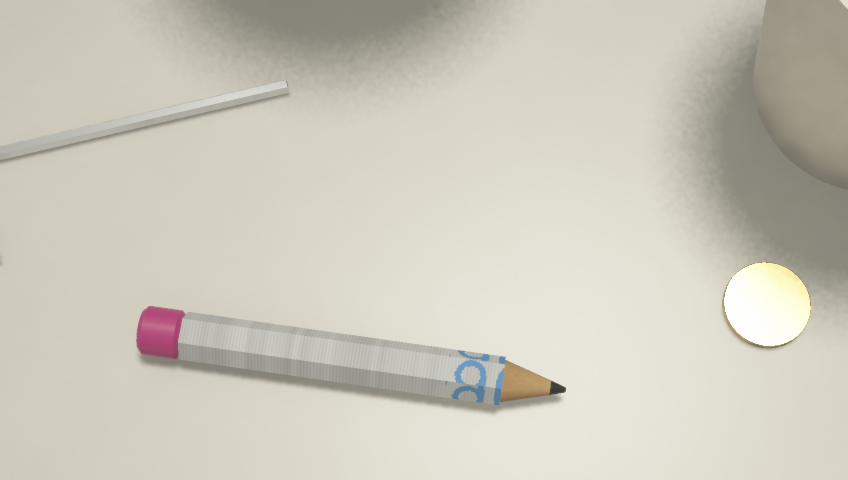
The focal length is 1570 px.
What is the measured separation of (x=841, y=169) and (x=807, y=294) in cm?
2.8

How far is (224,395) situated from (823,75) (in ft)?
0.462

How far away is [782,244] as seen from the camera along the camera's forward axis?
346mm

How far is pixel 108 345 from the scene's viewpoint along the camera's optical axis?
13.42 inches

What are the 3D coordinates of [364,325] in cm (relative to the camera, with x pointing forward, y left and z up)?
(34.1, 1.3, -1.9)

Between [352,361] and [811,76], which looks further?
[352,361]

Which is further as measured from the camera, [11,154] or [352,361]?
[11,154]

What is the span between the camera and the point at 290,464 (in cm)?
33.3

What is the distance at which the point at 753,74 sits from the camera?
35.7 centimetres

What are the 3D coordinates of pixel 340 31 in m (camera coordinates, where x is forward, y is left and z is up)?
(0.361, 0.019, 0.048)

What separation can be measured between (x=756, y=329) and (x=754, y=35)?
0.229 ft

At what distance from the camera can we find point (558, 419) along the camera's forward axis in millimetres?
335

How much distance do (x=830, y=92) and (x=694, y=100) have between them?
0.193 feet

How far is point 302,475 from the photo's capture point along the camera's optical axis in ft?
1.090

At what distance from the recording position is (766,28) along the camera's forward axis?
0.322m

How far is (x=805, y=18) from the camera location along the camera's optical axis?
0.285 meters

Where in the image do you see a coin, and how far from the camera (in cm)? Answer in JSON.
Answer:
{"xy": [766, 305], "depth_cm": 34.0}

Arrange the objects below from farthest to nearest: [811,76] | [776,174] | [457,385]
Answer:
[776,174] → [457,385] → [811,76]
